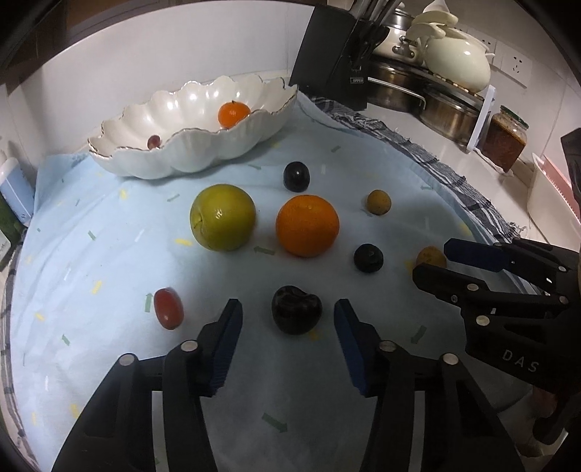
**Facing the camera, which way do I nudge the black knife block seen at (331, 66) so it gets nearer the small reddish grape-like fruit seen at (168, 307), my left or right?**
right

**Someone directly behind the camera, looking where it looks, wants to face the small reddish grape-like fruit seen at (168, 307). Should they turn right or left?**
left

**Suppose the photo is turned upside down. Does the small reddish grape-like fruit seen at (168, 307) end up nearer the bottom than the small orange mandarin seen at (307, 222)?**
no

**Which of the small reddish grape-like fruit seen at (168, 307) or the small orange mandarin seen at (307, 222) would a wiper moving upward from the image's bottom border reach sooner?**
the small reddish grape-like fruit

